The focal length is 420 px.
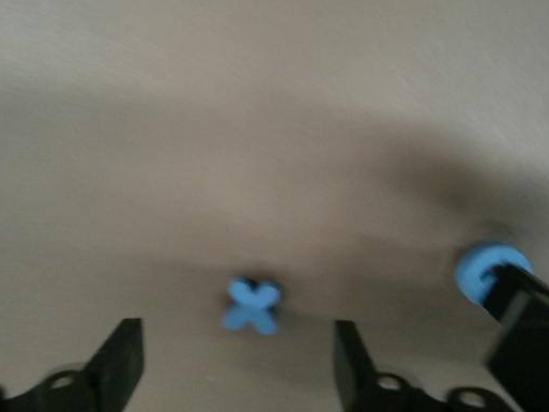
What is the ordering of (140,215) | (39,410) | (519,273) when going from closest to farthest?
(39,410), (519,273), (140,215)

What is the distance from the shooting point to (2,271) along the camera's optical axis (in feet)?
0.624

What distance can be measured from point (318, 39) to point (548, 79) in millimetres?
101

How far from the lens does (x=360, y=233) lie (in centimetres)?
19.0

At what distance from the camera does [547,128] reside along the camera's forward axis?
7.20 inches

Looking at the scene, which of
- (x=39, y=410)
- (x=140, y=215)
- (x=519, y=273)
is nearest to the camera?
(x=39, y=410)

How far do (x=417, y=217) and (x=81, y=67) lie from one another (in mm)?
161

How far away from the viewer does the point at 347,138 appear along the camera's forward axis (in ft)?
0.594

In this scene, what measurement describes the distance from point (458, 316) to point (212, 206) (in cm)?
12.8

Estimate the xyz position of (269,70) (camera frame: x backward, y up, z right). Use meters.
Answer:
(-0.174, 0.058, -0.002)

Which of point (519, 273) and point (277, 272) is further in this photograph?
point (277, 272)

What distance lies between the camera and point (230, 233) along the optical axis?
0.189m

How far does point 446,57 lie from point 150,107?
0.420 feet

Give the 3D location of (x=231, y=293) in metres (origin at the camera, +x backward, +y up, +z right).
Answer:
(-0.190, -0.040, -0.020)

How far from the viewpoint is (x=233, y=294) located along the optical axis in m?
0.190

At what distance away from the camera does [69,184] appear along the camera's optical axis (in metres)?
0.183

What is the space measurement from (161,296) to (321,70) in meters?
0.126

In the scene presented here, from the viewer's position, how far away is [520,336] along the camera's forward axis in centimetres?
13.2

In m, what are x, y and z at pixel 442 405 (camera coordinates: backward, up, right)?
(-0.110, -0.052, 0.044)

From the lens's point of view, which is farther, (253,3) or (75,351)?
(75,351)

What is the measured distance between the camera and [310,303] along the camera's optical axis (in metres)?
0.197

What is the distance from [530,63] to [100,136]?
0.616 feet

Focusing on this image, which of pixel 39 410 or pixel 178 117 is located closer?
pixel 39 410
